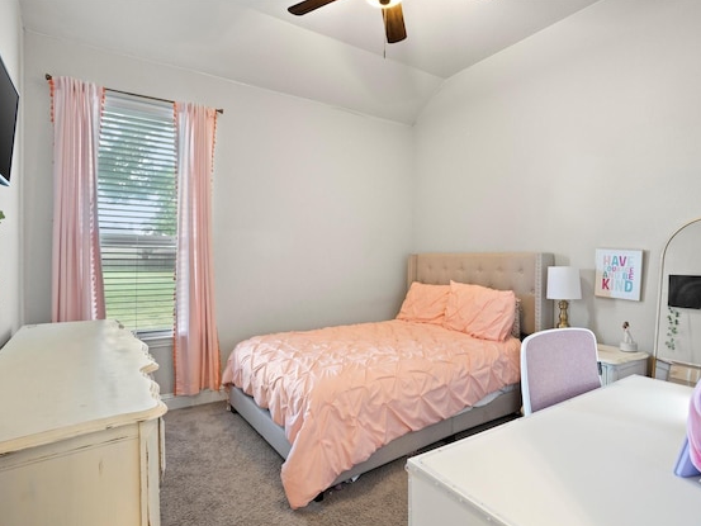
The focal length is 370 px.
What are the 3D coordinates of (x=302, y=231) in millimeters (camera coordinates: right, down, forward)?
(-475, -315, 3745)

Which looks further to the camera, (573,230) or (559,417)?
(573,230)

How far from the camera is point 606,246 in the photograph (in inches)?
106

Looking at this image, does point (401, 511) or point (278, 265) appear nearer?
point (401, 511)

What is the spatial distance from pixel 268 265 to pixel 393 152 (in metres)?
1.99

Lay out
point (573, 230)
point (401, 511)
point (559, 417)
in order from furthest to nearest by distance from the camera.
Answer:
point (573, 230)
point (401, 511)
point (559, 417)

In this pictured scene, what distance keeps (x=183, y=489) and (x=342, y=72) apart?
350cm

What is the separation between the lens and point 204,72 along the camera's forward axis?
3265mm

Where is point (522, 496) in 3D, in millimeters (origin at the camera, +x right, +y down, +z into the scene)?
(388, 524, 825)

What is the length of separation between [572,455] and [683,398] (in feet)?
2.77

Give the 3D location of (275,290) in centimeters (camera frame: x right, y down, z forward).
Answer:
(-71, 27, 361)

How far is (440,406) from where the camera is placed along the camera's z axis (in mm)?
2281

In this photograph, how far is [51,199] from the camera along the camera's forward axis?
2756 millimetres

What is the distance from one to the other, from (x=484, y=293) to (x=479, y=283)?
1.06 feet

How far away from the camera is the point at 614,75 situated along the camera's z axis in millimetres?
2639

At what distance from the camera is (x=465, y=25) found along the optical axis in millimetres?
3012

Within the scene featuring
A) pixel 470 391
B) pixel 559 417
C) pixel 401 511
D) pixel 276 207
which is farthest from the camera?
pixel 276 207

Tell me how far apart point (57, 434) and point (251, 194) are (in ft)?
9.36

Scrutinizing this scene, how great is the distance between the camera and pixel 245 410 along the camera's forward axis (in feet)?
8.96

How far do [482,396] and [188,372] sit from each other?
2.32m

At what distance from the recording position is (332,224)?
3.93m

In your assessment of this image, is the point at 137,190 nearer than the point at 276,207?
Yes

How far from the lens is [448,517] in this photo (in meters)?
0.86
